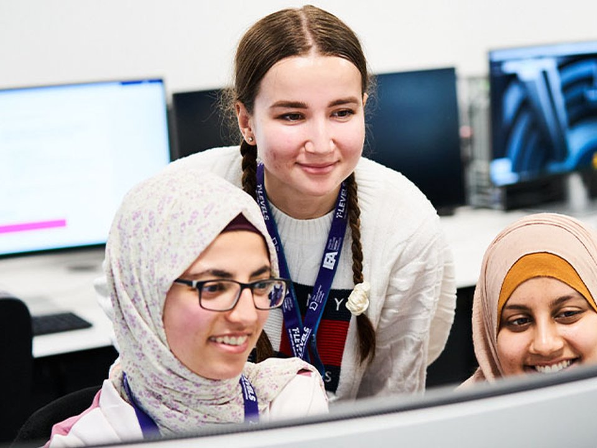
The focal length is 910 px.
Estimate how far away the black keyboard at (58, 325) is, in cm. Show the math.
Endpoints: (32, 330), (91, 322)
Physical size ≈ 12.6 cm
Size in pixels = √((91 - 32)² + (330 - 322)²) = 60 px
Distance = focal length · physical size / size in pixels = 910 · 12.6 / 60 = 191.1 cm
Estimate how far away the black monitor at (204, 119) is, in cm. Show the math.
Endpoints: (203, 90), (203, 151)
Physical size ≈ 15.7 cm
Size in pixels = 151 - 90 = 61 px
Distance = focal length · physical size / size in pixels = 910 · 15.7 / 61 = 234.2 cm
